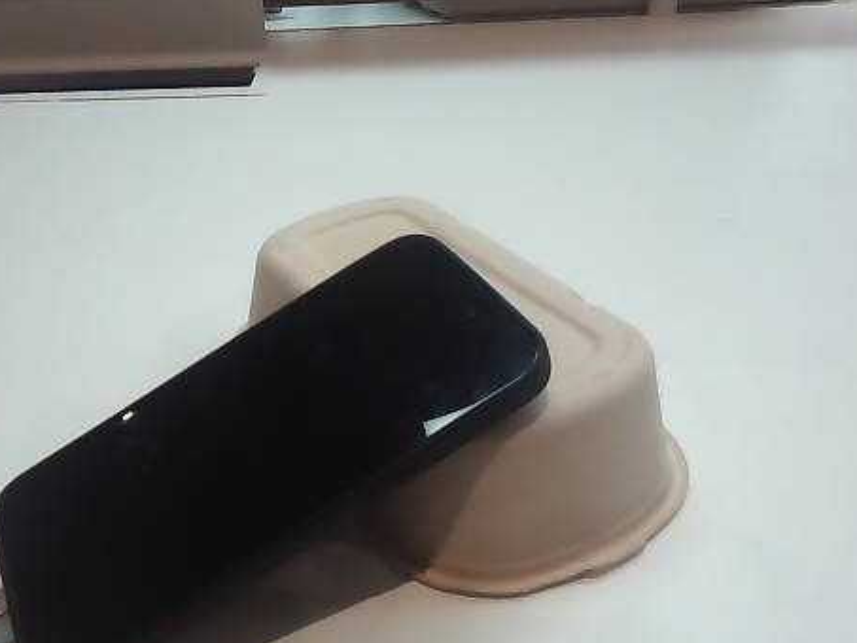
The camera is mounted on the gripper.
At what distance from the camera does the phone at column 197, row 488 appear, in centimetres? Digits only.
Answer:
23.9
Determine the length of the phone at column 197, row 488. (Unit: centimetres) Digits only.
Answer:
16.1
